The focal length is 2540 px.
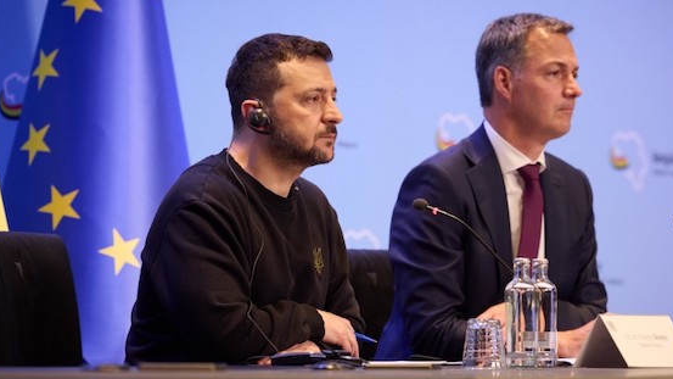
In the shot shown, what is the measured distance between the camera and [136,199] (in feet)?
27.7

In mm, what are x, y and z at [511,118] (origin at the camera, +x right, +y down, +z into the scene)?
(553, -223, 8000)

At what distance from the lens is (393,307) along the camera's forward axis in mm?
7764

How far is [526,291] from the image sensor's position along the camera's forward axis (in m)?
5.56

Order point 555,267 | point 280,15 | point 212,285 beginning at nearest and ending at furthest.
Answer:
point 212,285 < point 555,267 < point 280,15

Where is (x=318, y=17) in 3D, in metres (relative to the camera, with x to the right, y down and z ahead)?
(-0.07, -0.66, 9.68)

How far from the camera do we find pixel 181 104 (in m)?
9.28

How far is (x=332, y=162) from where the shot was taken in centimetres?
968

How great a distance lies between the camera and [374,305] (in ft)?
26.5

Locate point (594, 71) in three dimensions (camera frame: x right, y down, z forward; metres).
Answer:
(1.12, -0.51, 10.94)

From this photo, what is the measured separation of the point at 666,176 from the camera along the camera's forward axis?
11299 mm

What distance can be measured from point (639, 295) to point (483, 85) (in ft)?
9.30

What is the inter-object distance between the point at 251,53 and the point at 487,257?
0.95 metres

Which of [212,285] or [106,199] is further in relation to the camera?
[106,199]

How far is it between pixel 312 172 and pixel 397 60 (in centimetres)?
71

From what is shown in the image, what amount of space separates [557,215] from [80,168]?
5.31 feet

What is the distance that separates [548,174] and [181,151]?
4.60ft

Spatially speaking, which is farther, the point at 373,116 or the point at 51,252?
the point at 373,116

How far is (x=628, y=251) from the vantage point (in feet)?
36.2

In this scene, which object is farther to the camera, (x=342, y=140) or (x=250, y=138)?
(x=342, y=140)

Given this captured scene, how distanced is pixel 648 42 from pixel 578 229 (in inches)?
144

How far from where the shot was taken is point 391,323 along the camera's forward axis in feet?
25.0

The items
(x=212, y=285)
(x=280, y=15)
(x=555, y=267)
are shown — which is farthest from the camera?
(x=280, y=15)
